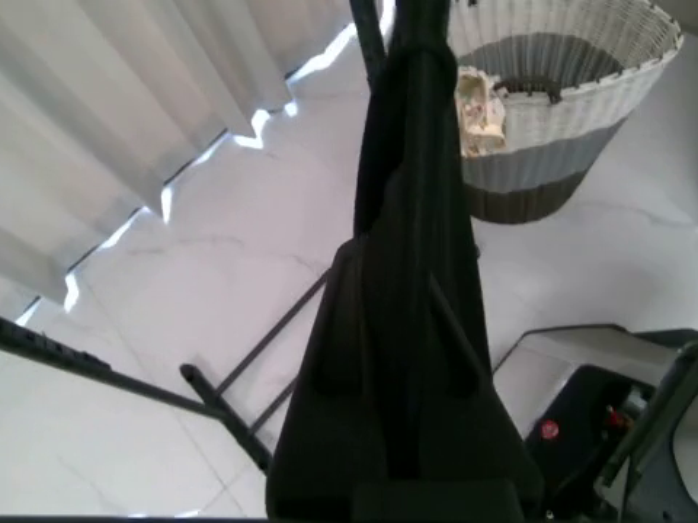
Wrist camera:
How far away does the spot at pixel <157, 448> sit from the point where this was shot? Give it in metres. Digits only. 1.16
Tell me how far into the scene the spot at pixel <231, 363> sits, measured from the camera. Give it in metres. Digits only. 1.22
Report the depth value at the spot at pixel <277, 124>. Give it in metres. Digits only. 1.59
Distance of the spot at pixel <560, 192> from the lens? Give it in metres. Digits only. 1.12
i need the depth for the spot at pixel <646, 282>
Give it in metres. Digits only. 1.08
